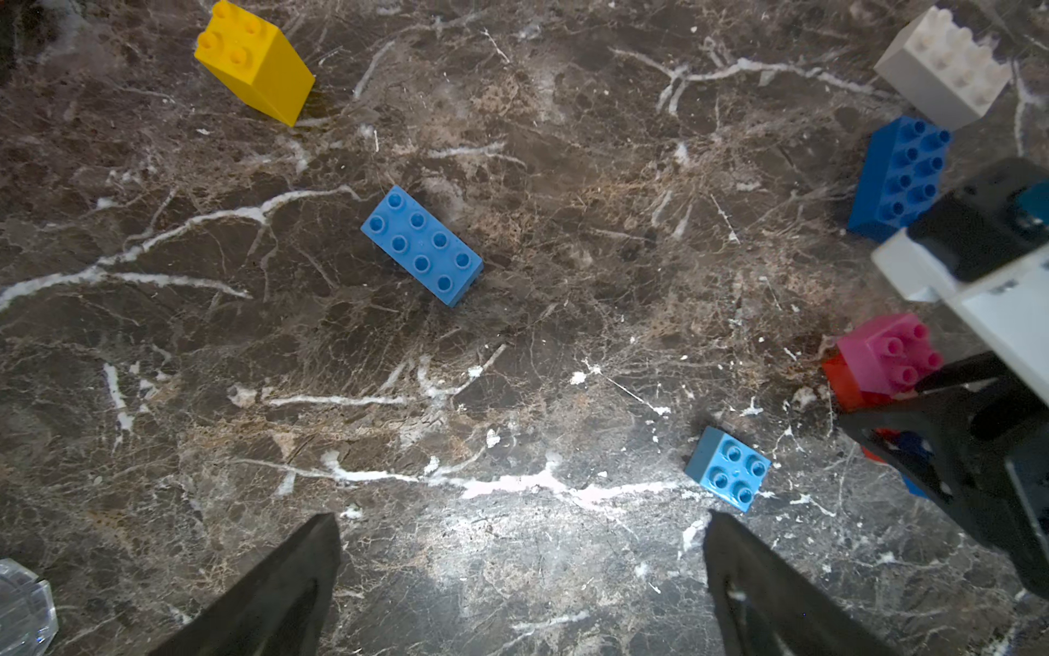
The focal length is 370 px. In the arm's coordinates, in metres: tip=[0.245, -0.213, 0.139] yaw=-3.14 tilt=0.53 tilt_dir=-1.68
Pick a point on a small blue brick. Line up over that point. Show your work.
Small blue brick: at (406, 230)
Where the gripper would land: (506, 431)
Gap right in the picture ≈ -0.057 m
Gap up in the picture ≈ 0.109 m
Picture right, in the arm's axes = (cos(yaw), sin(yaw)) = (cos(-3.14), sin(-3.14)) = (-1.000, -0.002)
Picture up, in the arm's axes = (-sin(yaw), cos(yaw)) = (0.002, -1.000)
Move = gap right × picture right + gap up × picture up = -0.057 × (-1.000, -0.002) + 0.109 × (0.002, -1.000) = (0.057, -0.109) m
New position = tip + move = (0.245, -0.213) + (0.057, -0.109) = (0.302, -0.322) m
Length of the move = √(0.057² + (-0.109)²) = 0.123 m
Lined up already (within 0.02 m)? 0.123 ≥ 0.02, so no
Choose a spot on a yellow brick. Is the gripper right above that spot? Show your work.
Yellow brick: at (246, 51)
Where the gripper would land: (506, 431)
Gap right in the picture ≈ -0.132 m
Gap up in the picture ≈ 0.186 m
Picture right, in the arm's axes = (cos(yaw), sin(yaw)) = (cos(-3.14), sin(-3.14)) = (-1.000, -0.002)
Picture up, in the arm's axes = (-sin(yaw), cos(yaw)) = (0.002, -1.000)
Move = gap right × picture right + gap up × picture up = -0.132 × (-1.000, -0.002) + 0.186 × (0.002, -1.000) = (0.132, -0.186) m
New position = tip + move = (0.245, -0.213) + (0.132, -0.186) = (0.377, -0.399) m
Length of the move = √(0.132² + (-0.186)²) = 0.228 m
Lined up (within 0.02 m)? 0.228 ≥ 0.02, so no
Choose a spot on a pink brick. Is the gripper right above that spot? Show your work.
Pink brick: at (890, 356)
Where the gripper would land: (506, 431)
Gap right in the picture ≈ 0.202 m
Gap up in the picture ≈ 0.043 m
Picture right, in the arm's axes = (cos(yaw), sin(yaw)) = (cos(-3.14), sin(-3.14)) = (-1.000, -0.002)
Picture up, in the arm's axes = (-sin(yaw), cos(yaw)) = (0.002, -1.000)
Move = gap right × picture right + gap up × picture up = 0.202 × (-1.000, -0.002) + 0.043 × (0.002, -1.000) = (-0.202, -0.043) m
New position = tip + move = (0.245, -0.213) + (-0.202, -0.043) = (0.043, -0.256) m
Length of the move = √((-0.202)² + (-0.043)²) = 0.207 m
Lined up (within 0.02 m)? 0.207 ≥ 0.02, so no
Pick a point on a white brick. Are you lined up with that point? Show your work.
White brick: at (941, 71)
Where the gripper would land: (506, 431)
Gap right in the picture ≈ 0.263 m
Gap up in the picture ≈ 0.204 m
Picture right, in the arm's axes = (cos(yaw), sin(yaw)) = (cos(-3.14), sin(-3.14)) = (-1.000, -0.002)
Picture up, in the arm's axes = (-sin(yaw), cos(yaw)) = (0.002, -1.000)
Move = gap right × picture right + gap up × picture up = 0.263 × (-1.000, -0.002) + 0.204 × (0.002, -1.000) = (-0.263, -0.205) m
New position = tip + move = (0.245, -0.213) + (-0.263, -0.205) = (-0.018, -0.418) m
Length of the move = √((-0.263)² + (-0.205)²) = 0.333 m
Lined up (within 0.02 m)? 0.333 ≥ 0.02, so no
